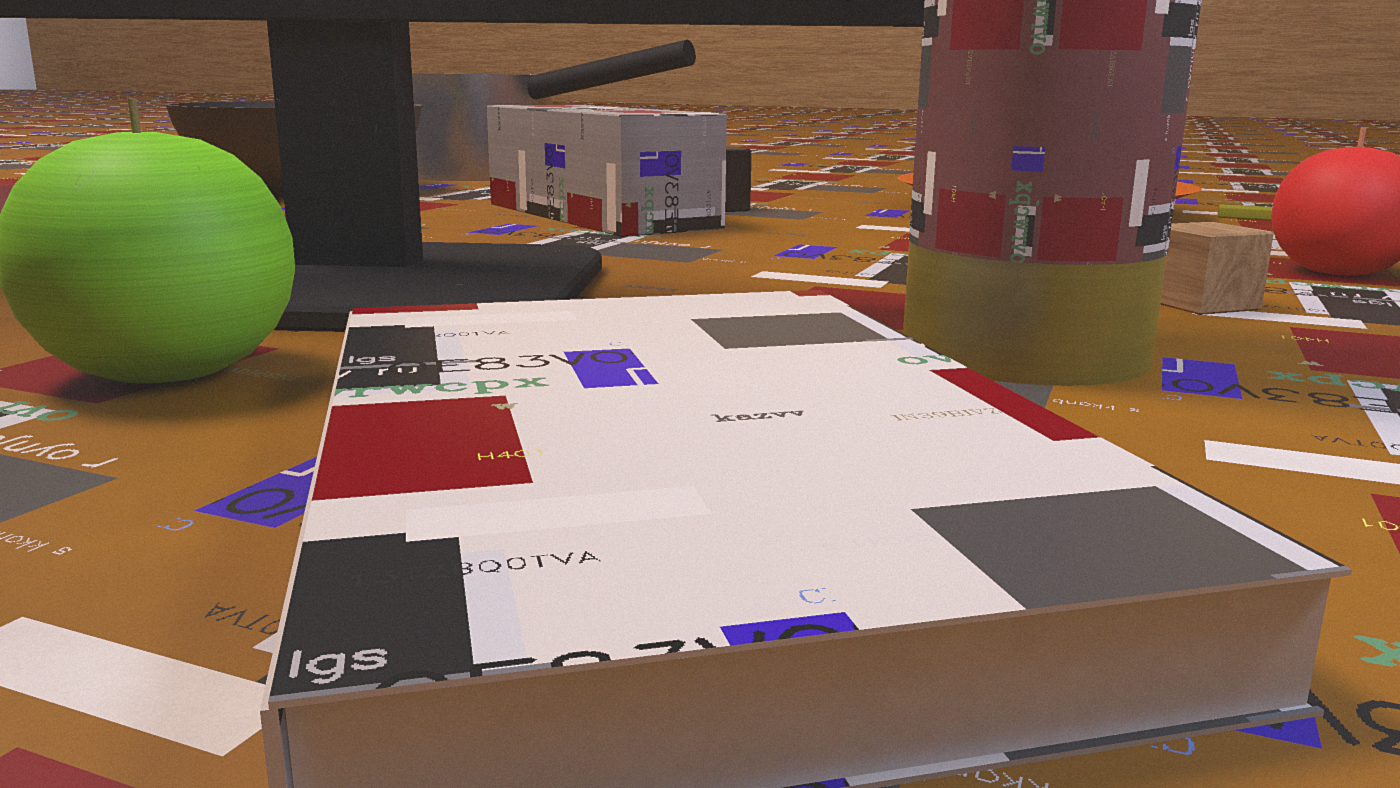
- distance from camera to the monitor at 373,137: 48.3 cm
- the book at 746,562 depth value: 16.5 cm
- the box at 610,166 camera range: 66.6 cm
